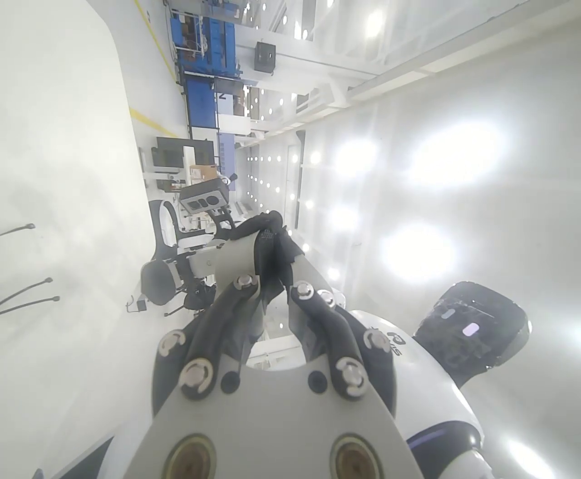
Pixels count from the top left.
Input: What's the additional depth of pixel (347, 285) compared with pixel (410, 63) in m?
Output: 1.71 m
Input: distance camera pixel (257, 76)
Use m.
Output: 4.56 m
Input: Okay, how far behind pixel (396, 37) does pixel (247, 144) sit in m?
Output: 2.75 m
Input: For pixel (347, 118) and pixel (265, 96), which is farther from the camera?
Output: pixel (265, 96)
Input: Q: distance between pixel (410, 63) and pixel (265, 96) in m?
Output: 3.98 m
Input: Say how far pixel (257, 76) is from pixel (347, 285). Use m.
Output: 5.32 m
